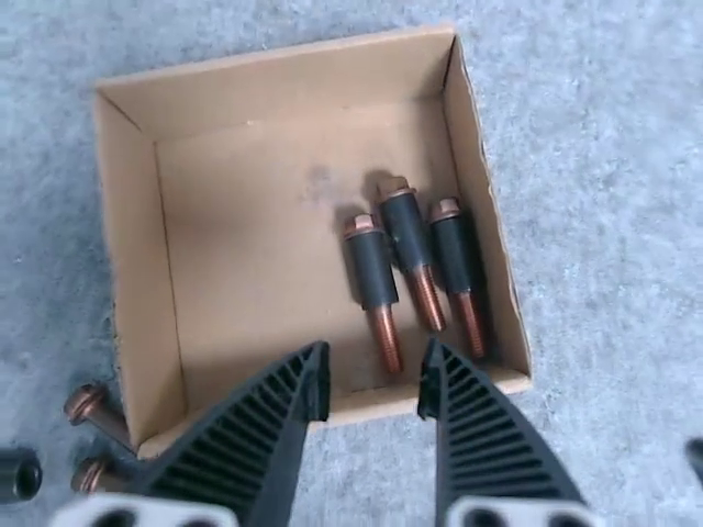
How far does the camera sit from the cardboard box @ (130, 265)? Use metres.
0.210 metres
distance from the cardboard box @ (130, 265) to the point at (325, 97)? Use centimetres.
11.9 centimetres
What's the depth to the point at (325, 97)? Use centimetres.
24.1 centimetres
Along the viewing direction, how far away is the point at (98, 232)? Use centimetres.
25.0 centimetres
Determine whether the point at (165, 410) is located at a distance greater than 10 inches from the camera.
no
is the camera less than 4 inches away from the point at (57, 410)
no
